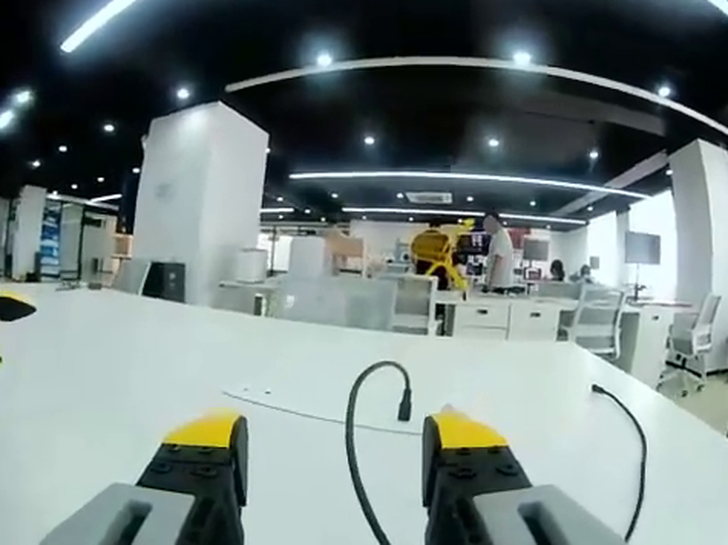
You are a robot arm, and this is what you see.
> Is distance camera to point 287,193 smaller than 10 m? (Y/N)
Y
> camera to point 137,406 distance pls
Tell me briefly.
Around 0.3 m.
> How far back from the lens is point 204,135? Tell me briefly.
It's roughly 2.6 m from the lens.
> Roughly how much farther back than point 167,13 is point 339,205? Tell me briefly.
Close to 3.6 m.
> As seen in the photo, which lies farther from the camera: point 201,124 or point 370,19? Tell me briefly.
It's point 201,124.
